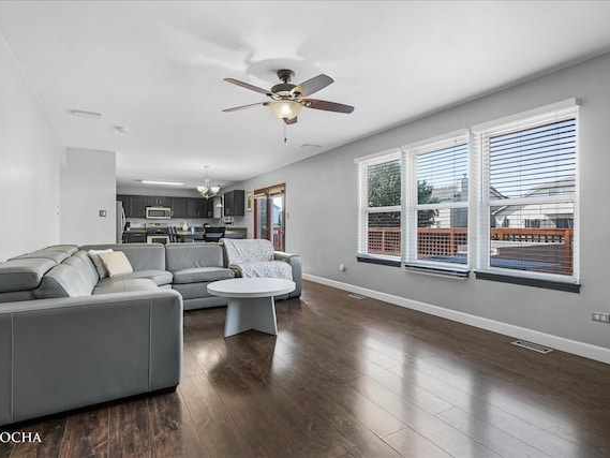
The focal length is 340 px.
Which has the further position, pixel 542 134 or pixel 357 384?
pixel 542 134

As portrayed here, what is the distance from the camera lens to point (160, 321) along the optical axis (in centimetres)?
212

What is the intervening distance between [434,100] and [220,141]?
3.31 metres

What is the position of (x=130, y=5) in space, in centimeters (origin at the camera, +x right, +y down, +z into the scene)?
(-109, -139, 212)

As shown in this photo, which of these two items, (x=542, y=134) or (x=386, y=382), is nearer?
(x=386, y=382)

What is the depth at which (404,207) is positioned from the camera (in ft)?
14.7

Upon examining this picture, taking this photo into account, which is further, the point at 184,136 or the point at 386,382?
the point at 184,136

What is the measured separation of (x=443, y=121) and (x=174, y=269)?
3996mm

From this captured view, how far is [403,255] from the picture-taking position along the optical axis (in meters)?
4.46

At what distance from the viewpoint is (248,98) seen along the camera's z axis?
11.8 ft

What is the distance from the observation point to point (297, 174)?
7.05 meters

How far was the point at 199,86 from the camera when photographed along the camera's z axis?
329cm

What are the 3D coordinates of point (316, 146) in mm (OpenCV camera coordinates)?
(205, -1414, 5744)

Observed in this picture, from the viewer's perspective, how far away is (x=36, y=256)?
8.88ft

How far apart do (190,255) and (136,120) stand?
1927 millimetres

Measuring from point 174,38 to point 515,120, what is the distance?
10.2ft

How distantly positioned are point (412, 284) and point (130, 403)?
3.37 m

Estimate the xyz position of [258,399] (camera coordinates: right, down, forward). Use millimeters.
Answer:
(-284, 1053, 2075)

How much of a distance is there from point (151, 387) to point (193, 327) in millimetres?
1519

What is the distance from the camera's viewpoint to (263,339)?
10.5 ft

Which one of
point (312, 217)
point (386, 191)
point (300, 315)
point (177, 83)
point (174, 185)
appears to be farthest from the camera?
point (174, 185)

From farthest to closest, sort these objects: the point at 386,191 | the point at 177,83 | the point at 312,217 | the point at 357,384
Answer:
1. the point at 312,217
2. the point at 386,191
3. the point at 177,83
4. the point at 357,384

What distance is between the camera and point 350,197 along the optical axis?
218 inches
